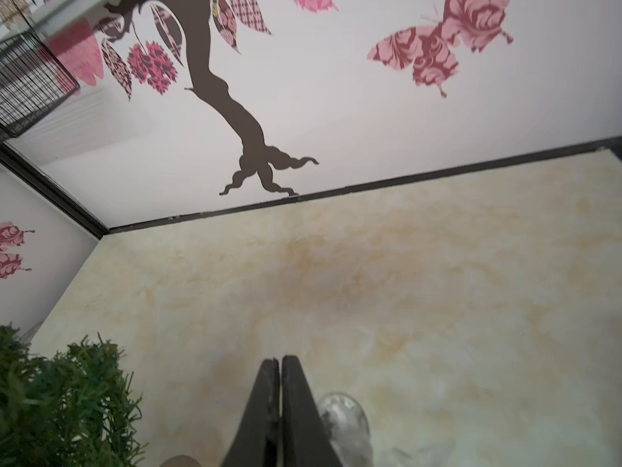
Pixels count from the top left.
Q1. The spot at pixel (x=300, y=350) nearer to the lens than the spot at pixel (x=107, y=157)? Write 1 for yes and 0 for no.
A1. 1

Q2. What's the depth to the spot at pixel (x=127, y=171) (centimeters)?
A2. 59.1

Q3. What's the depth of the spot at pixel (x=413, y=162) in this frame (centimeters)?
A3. 53.5

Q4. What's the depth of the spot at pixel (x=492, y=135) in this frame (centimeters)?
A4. 49.1

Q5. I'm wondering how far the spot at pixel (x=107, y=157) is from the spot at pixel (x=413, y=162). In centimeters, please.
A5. 68.4

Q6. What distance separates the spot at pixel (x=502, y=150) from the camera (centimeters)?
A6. 50.6

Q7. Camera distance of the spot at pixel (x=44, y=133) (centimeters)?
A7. 52.0

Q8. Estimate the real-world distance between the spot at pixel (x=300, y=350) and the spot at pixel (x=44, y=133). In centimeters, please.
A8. 71.1

